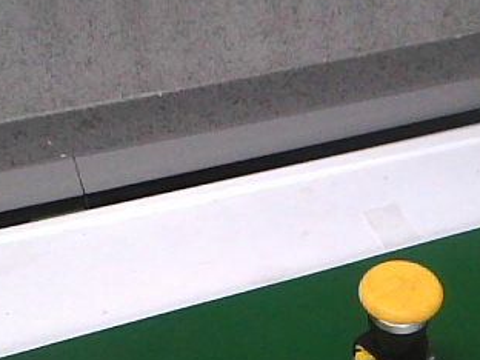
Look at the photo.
Q: Check whether the large yellow button at pixel (400, 291) measures more than 9 cm from side to side.
A: no
